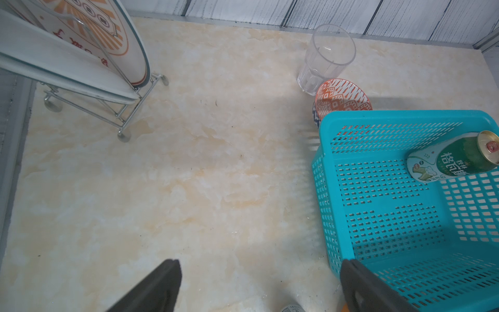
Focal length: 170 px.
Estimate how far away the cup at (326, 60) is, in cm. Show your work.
True size ≈ 7.0 cm
Edge pixels: (306, 53), (344, 68)
Size in the image = √((344 − 306)² + (68 − 53)²) = 41 px
Depth = focal length × true size / size in the image = 170 × 7.0 / 41 = 29.0 cm
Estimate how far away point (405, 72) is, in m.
0.454
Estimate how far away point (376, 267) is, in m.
0.301
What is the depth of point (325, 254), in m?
0.296
